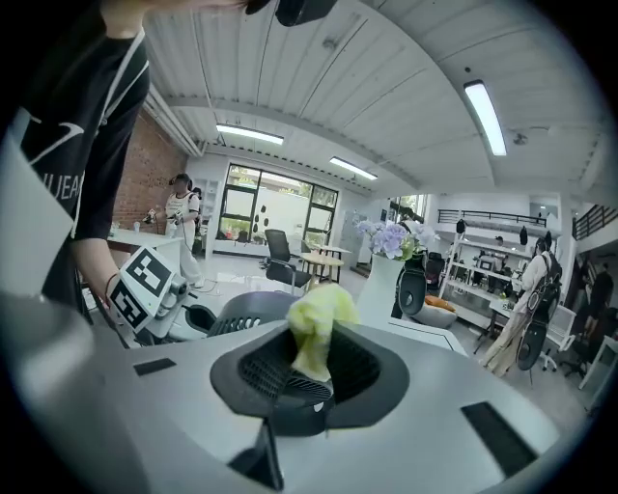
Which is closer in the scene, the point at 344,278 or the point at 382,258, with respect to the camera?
the point at 382,258

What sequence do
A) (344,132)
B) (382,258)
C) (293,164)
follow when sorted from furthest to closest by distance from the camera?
(293,164), (344,132), (382,258)

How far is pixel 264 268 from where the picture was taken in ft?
10.626

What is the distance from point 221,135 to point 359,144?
3.034 m

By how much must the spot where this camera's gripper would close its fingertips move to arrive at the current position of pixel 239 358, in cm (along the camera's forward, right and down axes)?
(-5.6, -2.4, -0.5)

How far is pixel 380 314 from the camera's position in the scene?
29.6cm

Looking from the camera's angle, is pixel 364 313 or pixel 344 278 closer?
pixel 364 313

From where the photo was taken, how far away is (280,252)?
1.883 meters

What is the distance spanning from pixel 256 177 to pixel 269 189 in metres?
0.530

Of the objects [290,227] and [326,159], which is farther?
[290,227]

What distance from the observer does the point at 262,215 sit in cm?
406.0

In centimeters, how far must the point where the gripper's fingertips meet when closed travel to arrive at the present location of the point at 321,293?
2.3

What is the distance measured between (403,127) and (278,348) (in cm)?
279.6

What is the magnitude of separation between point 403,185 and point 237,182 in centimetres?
458.1

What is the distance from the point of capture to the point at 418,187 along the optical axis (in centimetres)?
317.6

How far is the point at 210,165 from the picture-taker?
10.009 feet

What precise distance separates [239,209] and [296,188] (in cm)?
178.3

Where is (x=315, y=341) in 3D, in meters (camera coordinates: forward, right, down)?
(0.077, 0.002, 0.055)

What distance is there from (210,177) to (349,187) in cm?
399.1

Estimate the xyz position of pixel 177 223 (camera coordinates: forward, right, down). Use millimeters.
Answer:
(1261, -1498, -276)

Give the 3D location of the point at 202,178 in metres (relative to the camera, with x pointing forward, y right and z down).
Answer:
(3.038, -2.851, -1.797)

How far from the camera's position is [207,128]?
2.205 meters

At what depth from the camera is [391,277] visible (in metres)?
0.294

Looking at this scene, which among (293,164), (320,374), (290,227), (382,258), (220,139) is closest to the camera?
(320,374)

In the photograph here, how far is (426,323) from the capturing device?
1677 millimetres

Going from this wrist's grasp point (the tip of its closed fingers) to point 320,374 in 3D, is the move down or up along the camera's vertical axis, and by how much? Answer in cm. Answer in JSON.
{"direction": "down", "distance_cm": 4.3}

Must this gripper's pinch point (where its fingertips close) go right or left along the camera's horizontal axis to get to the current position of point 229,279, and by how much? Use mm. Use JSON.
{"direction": "left", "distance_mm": 1462}
